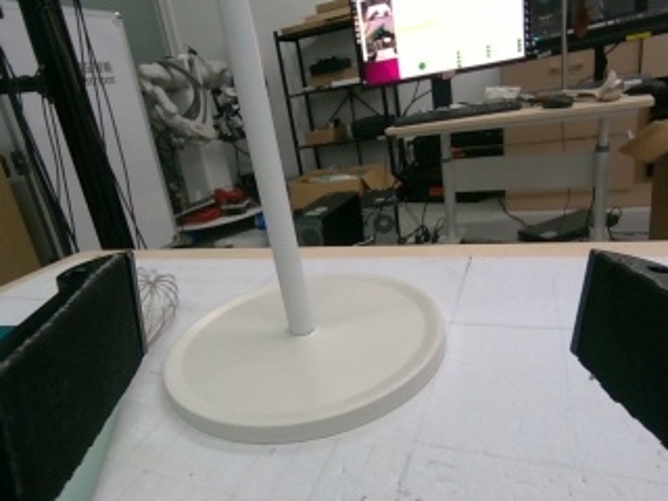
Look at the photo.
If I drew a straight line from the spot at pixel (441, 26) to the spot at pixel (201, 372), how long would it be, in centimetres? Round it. about 172 centimetres
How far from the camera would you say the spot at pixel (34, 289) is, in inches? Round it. about 23 inches
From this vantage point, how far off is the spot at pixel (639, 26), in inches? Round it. about 60 inches
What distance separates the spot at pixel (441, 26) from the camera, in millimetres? about 1684 millimetres
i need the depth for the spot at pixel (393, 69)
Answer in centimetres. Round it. about 178 centimetres
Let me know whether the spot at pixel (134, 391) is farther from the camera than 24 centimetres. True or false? true
